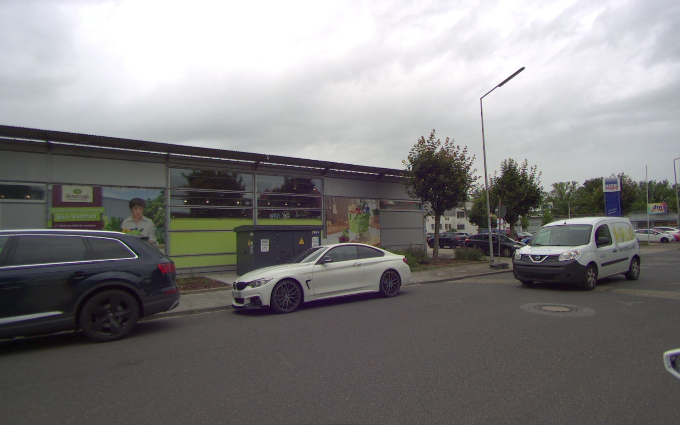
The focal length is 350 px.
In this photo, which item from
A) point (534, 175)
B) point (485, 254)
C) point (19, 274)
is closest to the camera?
point (19, 274)

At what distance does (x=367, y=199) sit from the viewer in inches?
792

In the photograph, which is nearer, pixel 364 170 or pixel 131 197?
pixel 131 197

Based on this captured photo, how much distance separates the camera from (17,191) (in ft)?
38.7

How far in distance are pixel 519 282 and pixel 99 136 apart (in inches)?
594

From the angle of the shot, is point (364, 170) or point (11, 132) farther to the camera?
point (364, 170)

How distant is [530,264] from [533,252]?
33 centimetres

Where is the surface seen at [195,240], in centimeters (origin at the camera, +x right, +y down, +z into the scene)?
(-630, 105, 1496)

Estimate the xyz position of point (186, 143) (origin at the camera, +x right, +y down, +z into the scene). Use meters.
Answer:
(-6.13, -2.71, 13.68)

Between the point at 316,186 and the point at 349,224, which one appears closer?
the point at 349,224

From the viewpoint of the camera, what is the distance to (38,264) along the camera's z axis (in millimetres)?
4993

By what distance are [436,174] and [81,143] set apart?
50.0 ft

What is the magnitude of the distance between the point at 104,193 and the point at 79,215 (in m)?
1.10

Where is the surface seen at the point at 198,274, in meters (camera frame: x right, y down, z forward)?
(-5.68, 2.25, 13.69)

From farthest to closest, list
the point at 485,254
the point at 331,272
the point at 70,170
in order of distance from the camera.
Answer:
the point at 485,254, the point at 70,170, the point at 331,272

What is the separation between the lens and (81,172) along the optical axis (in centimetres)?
1286

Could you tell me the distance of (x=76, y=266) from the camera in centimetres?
521

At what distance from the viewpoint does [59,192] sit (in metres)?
12.4

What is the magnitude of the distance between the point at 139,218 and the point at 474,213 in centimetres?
4304

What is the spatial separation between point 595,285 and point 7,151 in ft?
59.9

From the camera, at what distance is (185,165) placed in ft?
48.4

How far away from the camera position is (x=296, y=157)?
54.0 feet

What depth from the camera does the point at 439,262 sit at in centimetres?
1632
